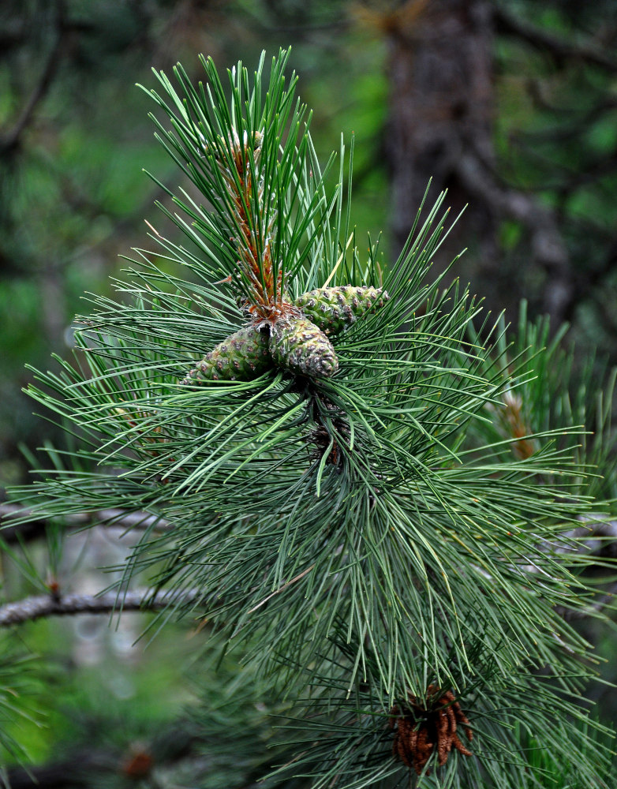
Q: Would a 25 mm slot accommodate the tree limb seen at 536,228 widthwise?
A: no
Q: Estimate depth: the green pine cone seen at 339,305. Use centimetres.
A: The camera is 60.0 cm from the green pine cone seen at 339,305.
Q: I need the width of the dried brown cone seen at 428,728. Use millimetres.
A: Something like 50 mm.
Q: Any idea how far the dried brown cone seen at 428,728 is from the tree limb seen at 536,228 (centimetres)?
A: Around 122.2 cm.
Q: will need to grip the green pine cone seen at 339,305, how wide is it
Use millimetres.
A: Around 25 mm, I'd say.
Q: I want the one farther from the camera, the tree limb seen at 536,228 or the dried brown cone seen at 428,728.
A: The tree limb is deeper.
